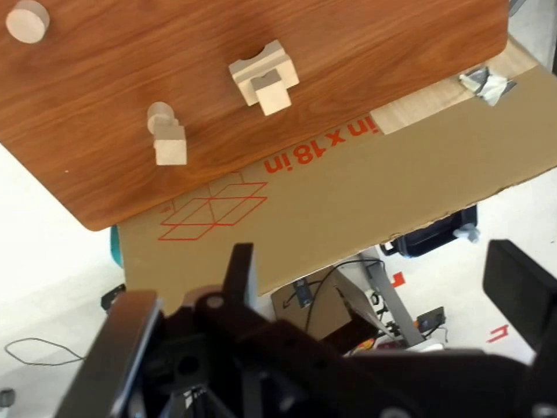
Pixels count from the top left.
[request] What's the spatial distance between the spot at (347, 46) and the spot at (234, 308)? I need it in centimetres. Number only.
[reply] 43.4
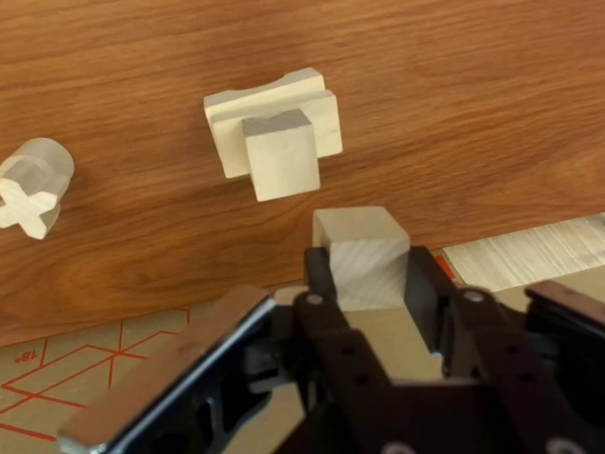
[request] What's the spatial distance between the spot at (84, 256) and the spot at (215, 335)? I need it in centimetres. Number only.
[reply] 20.6
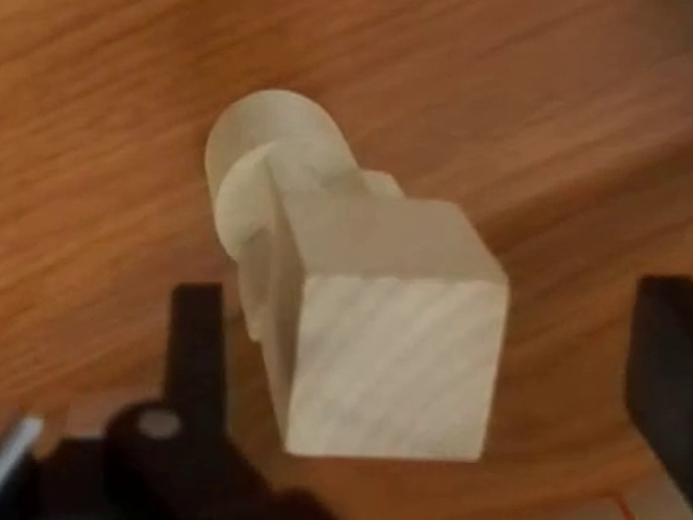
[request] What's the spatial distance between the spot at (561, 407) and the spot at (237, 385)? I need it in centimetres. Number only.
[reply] 7.5
